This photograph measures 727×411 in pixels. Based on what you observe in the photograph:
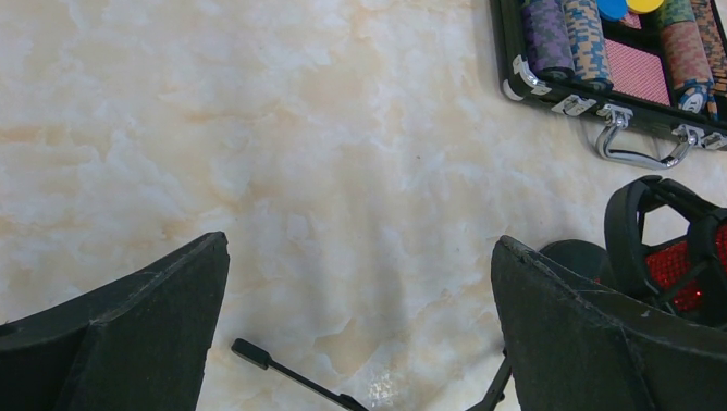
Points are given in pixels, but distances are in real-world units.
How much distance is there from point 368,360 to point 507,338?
17.1cm

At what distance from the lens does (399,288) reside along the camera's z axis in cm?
31.3

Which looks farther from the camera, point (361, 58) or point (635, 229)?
point (361, 58)

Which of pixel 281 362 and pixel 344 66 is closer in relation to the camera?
pixel 281 362

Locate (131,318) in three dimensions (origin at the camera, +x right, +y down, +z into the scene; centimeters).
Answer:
(-4.3, 2.1, 8.7)

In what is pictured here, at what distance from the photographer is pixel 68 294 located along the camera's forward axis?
9.34 inches

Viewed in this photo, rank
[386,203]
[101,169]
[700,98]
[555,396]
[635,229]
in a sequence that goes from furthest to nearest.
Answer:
[700,98], [386,203], [101,169], [635,229], [555,396]

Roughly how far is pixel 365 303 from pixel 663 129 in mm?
347

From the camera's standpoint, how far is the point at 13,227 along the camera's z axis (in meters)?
0.235

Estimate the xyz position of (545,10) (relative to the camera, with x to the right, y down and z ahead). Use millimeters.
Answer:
(152, -164, 388)

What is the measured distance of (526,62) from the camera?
37.1 centimetres

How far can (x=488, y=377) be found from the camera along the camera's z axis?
0.320 meters

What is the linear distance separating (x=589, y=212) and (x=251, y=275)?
290mm

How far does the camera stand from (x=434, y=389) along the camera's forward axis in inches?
11.92

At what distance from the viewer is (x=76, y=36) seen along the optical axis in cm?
27.4

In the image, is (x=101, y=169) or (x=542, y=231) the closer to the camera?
(x=101, y=169)

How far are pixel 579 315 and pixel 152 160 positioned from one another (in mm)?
250

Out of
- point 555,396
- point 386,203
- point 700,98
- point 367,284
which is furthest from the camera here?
point 700,98

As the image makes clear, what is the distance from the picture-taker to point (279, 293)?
0.281 m

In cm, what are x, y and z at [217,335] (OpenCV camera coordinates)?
(-8.1, 7.2, 26.0)

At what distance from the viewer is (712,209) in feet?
0.537

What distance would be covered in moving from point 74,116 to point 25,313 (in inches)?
4.29

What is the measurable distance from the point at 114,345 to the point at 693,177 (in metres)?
0.550
